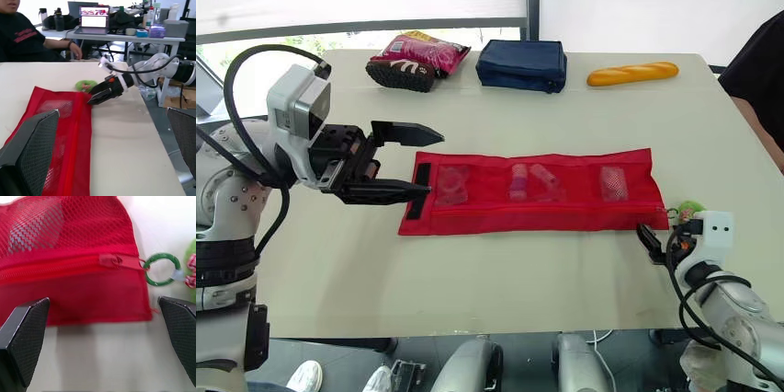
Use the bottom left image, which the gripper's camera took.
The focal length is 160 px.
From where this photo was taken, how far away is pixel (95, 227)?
Depth: 11.7 cm.

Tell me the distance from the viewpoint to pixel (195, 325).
Looks like 6.8 cm.

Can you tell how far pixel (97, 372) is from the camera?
Its depth is about 9.2 cm.

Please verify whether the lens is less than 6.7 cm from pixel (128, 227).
No.

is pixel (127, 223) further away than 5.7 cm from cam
Yes.

